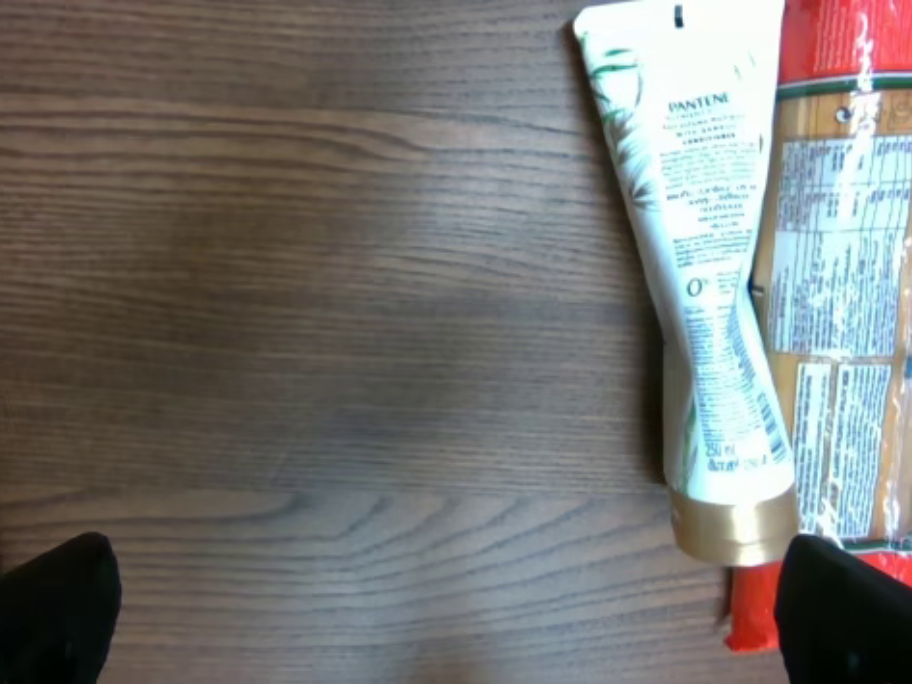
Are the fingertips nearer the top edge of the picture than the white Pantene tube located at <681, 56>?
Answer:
no
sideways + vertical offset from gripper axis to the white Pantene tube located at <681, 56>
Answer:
0.086 m right, 0.068 m up
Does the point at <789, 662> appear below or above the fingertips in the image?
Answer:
below
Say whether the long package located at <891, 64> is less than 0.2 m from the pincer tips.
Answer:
no
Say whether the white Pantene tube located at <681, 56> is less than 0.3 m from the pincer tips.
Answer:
yes
